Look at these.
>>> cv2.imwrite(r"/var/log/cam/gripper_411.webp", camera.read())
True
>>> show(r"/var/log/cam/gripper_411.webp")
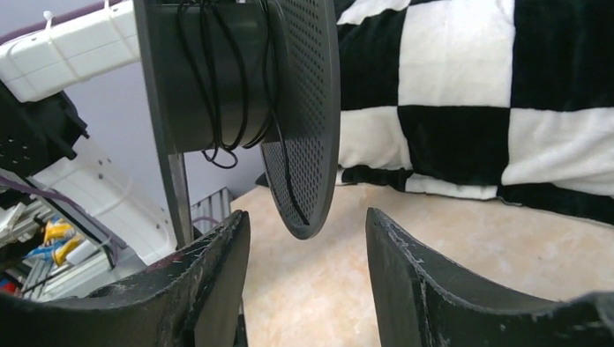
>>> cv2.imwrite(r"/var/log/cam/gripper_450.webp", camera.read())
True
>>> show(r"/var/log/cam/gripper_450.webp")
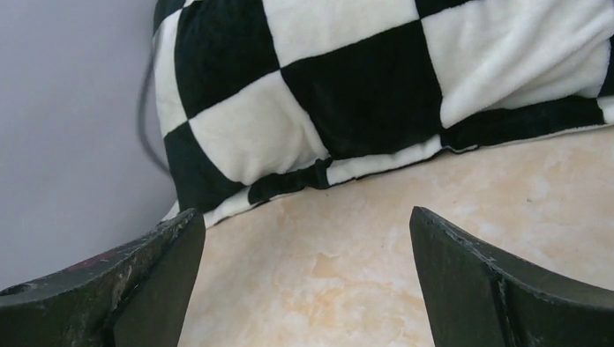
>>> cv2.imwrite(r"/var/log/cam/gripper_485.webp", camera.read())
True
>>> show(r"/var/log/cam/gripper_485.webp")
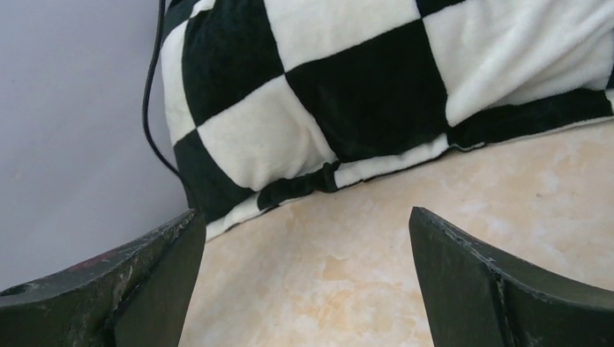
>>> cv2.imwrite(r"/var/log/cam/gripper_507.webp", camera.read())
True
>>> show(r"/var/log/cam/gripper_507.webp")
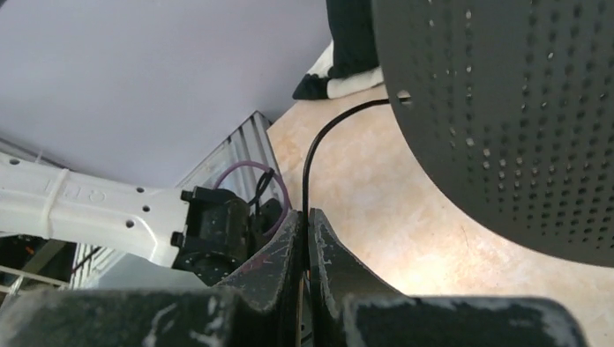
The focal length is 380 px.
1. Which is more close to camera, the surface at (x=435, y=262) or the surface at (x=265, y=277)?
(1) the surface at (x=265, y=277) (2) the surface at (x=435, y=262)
(1) the surface at (x=265, y=277)
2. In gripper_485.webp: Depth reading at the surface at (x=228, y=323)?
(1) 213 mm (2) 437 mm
(2) 437 mm
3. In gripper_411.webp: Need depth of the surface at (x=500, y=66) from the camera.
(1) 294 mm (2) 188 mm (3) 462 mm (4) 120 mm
(3) 462 mm
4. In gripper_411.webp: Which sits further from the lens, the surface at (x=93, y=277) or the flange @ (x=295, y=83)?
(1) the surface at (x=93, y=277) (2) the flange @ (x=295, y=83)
(1) the surface at (x=93, y=277)
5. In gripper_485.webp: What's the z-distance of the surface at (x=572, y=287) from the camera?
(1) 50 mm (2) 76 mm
(2) 76 mm
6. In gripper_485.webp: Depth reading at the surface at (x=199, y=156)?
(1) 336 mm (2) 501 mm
(2) 501 mm
